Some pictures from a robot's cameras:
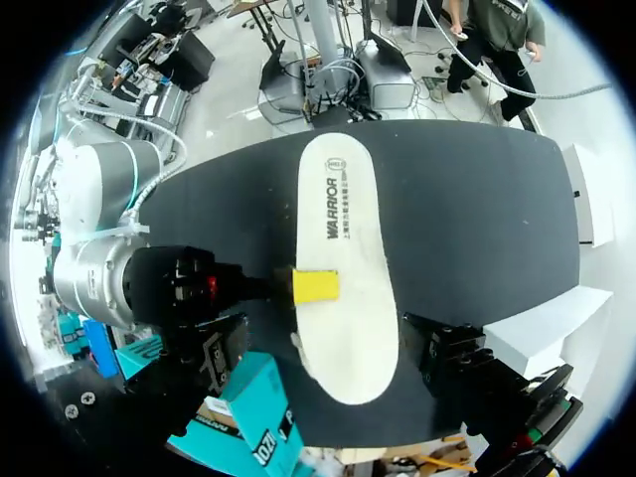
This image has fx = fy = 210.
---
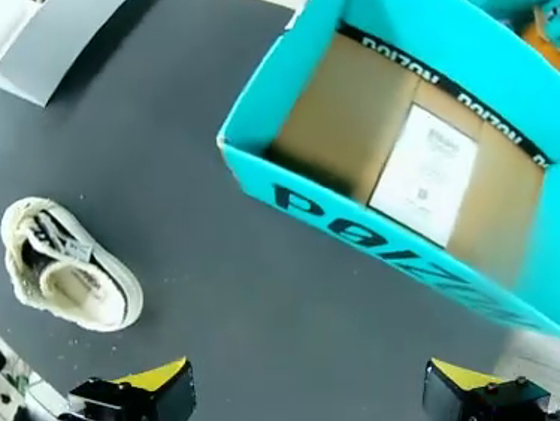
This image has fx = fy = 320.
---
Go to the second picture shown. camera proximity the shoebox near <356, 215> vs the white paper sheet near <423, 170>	the shoebox
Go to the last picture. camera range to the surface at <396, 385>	33.1 centimeters
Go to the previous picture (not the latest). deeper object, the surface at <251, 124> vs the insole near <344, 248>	the surface at <251, 124>
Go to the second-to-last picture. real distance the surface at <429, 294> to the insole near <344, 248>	21.5 centimeters
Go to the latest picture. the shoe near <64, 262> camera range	29.5 centimeters
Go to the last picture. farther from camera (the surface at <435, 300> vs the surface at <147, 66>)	the surface at <147, 66>
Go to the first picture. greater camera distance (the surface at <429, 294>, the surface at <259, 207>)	the surface at <259, 207>
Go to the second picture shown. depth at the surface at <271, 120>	32.7 centimeters
